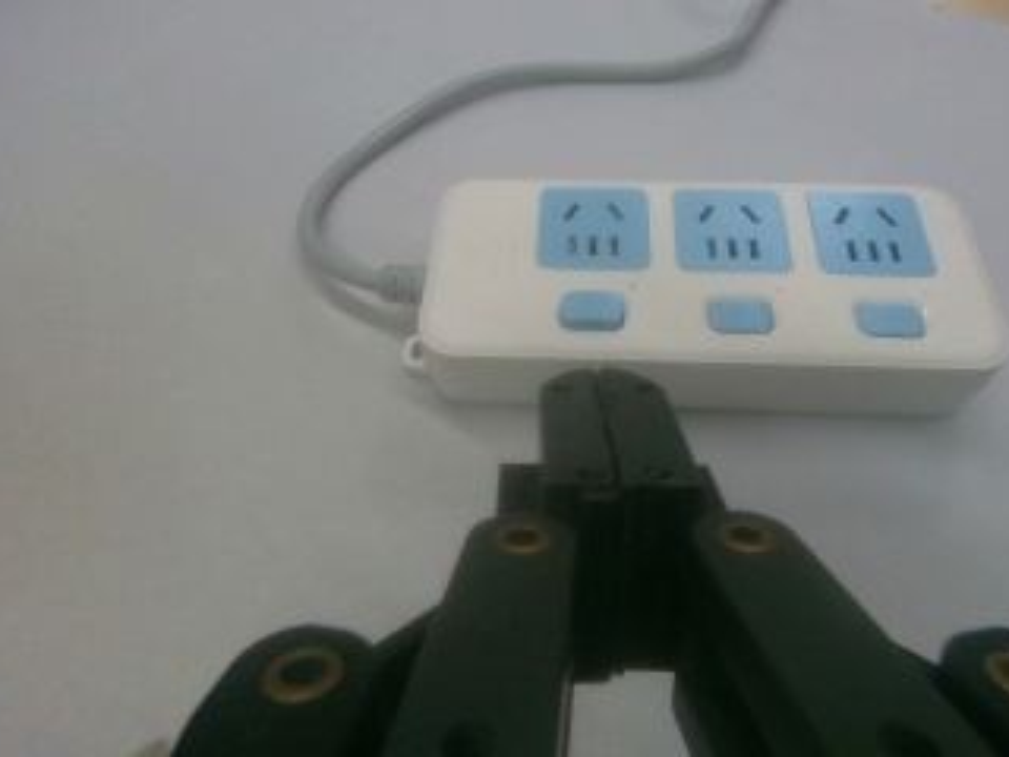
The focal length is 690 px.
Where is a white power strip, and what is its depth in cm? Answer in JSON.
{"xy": [789, 294], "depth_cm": 19.8}
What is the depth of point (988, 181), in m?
0.262
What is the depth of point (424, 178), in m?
0.270
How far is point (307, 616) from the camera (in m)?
0.184
